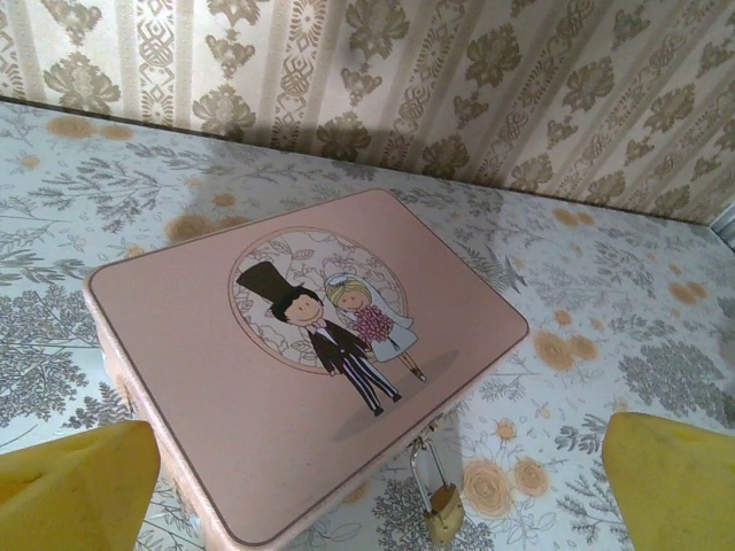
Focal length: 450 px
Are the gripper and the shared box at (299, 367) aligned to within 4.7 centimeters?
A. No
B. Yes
A

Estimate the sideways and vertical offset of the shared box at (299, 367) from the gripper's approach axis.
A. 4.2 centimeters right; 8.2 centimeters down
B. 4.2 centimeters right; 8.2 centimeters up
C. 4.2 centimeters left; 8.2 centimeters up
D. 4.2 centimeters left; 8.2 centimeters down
D

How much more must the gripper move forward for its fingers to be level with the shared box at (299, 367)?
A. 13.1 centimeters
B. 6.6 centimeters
A

